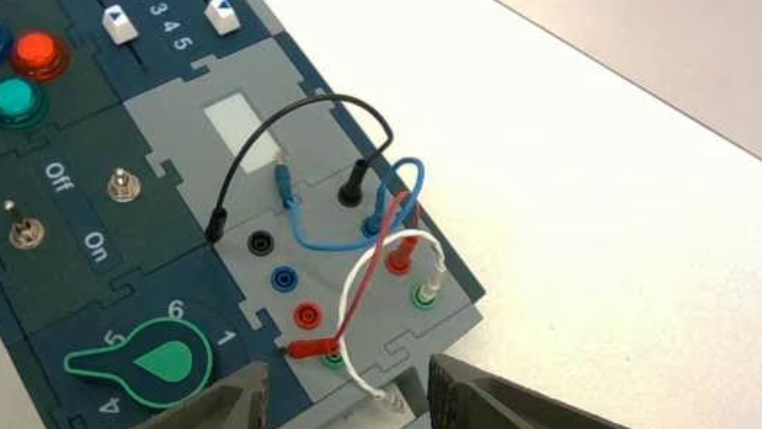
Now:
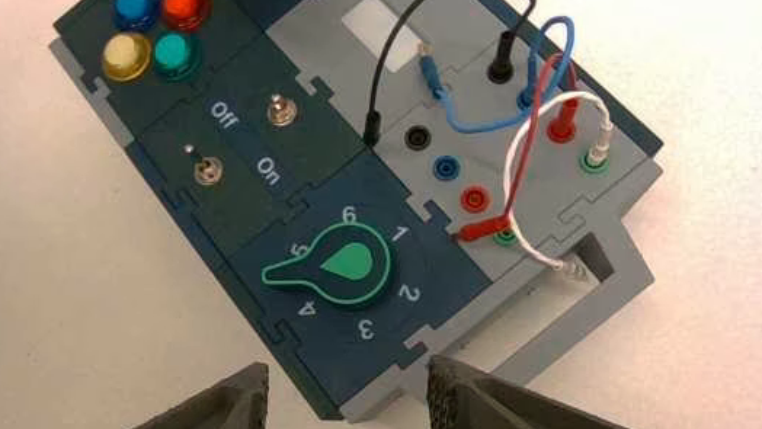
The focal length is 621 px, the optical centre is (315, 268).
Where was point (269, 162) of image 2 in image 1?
[99, 237]
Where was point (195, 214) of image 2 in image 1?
[0, 278]
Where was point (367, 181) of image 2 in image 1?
[201, 277]
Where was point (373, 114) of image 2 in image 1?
[219, 210]
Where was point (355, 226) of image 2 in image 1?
[180, 323]
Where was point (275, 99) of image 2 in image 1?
[119, 173]
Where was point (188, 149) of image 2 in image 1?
[8, 204]
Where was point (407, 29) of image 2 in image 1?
[268, 136]
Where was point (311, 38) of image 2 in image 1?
[170, 120]
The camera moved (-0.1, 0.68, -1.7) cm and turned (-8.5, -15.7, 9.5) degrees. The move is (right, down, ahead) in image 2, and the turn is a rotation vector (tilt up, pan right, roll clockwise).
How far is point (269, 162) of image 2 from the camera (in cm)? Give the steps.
Match in image 1: (99, 237)
Lens distortion: small
Without the rotation = (99, 237) rotated by (8.5, 15.7, -9.5) degrees = (266, 169)
Parallax in y = 169 - 162 = 7 px, too small to triangulate
Depth by eye ~ 34.5 cm
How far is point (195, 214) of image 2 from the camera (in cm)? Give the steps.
Match in image 1: (0, 278)
Lens distortion: small
Without the rotation = (0, 278) rotated by (8.5, 15.7, -9.5) degrees = (189, 223)
Parallax in y = 223 - 214 = 9 px, too small to triangulate
Depth by eye ~ 34.8 cm
